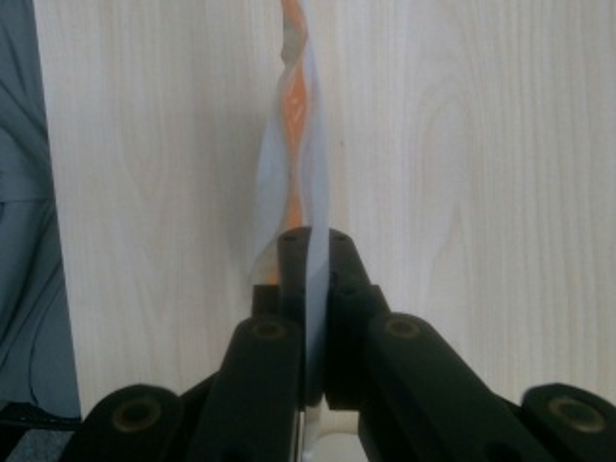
Point (133,258) sits 10.5in from the camera.
The distance between the lens and point (156,201) is 10.4in.
Point (595,245) has a depth from the camera of 11.1in.
